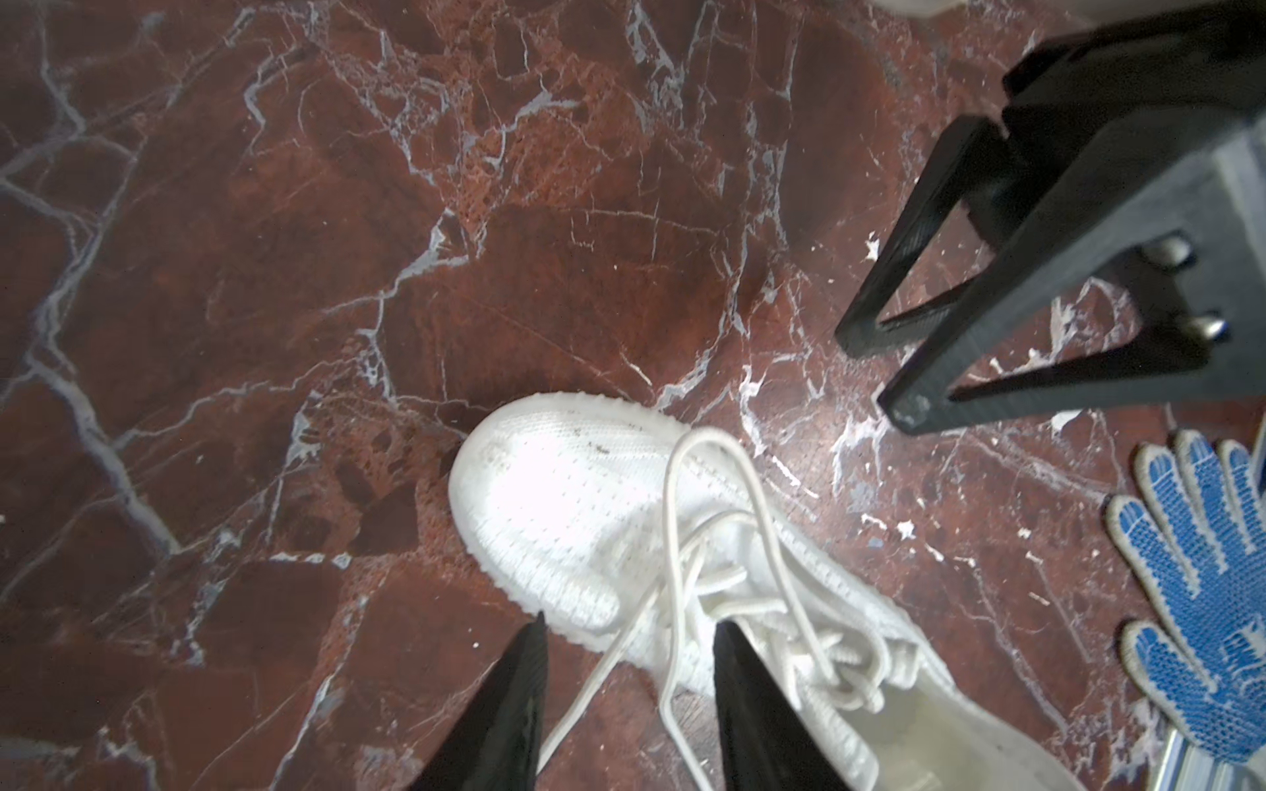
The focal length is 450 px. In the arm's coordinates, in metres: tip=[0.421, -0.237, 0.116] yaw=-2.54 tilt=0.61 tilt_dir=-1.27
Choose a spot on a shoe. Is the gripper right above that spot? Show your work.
Shoe: at (582, 479)
Going straight down, the gripper lands at: (586, 565)
Gap right in the image ≈ -0.002 m
Gap up in the image ≈ 0.029 m
Image right, in the arm's axes = (cos(yaw), sin(yaw)) = (cos(-2.54), sin(-2.54)) = (-0.824, -0.566)
Image up, in the arm's axes = (-sin(yaw), cos(yaw)) = (0.566, -0.824)
Move = gap right × image right + gap up × image up = -0.002 × (-0.824, -0.566) + 0.029 × (0.566, -0.824) = (0.018, -0.023) m
New position = tip + move = (0.421, -0.237) + (0.018, -0.023) = (0.439, -0.260) m
Distance to move = √(0.018² + (-0.023)²) = 0.029 m
Lined up (within 0.02 m)? 0.029 ≥ 0.02, so no
